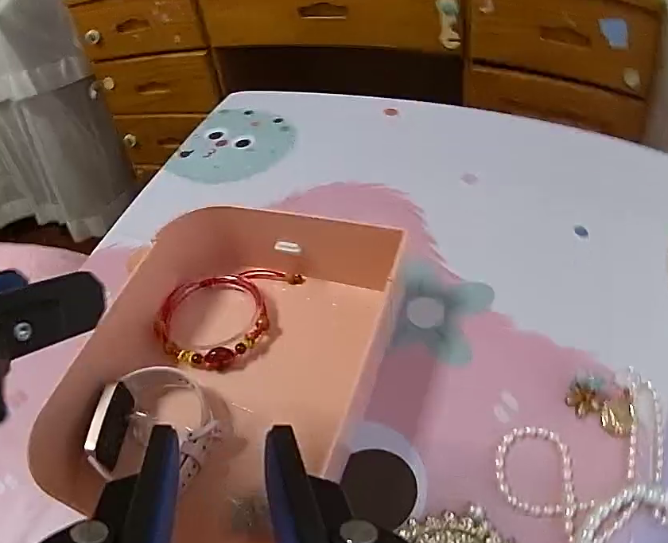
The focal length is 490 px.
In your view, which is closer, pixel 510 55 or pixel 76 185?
pixel 510 55

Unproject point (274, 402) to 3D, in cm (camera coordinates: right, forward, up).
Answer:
(-2.8, 22.9, -6.3)

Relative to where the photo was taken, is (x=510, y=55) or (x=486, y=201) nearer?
(x=486, y=201)

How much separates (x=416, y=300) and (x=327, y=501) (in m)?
0.188

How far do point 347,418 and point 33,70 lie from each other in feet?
3.808

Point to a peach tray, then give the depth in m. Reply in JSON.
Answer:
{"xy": [367, 370], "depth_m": 0.198}

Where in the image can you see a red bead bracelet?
[215, 322]

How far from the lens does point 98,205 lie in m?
1.233

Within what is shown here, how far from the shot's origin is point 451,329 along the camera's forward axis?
0.256 m

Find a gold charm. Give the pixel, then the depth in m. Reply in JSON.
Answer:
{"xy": [605, 406], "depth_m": 0.215}

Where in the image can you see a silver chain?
(450,533)

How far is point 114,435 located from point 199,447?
45mm

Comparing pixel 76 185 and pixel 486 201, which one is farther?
pixel 76 185

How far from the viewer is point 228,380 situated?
0.782ft

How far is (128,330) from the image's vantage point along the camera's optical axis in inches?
9.03

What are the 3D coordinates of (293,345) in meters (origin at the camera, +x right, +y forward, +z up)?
(-0.021, 0.252, -0.039)

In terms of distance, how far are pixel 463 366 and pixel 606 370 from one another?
0.084 meters

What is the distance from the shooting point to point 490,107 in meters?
0.806

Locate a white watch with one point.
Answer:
[140, 418]

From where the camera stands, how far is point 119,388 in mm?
213

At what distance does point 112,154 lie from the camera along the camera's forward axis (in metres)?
1.219

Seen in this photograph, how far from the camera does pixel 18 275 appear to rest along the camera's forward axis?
0.153 metres
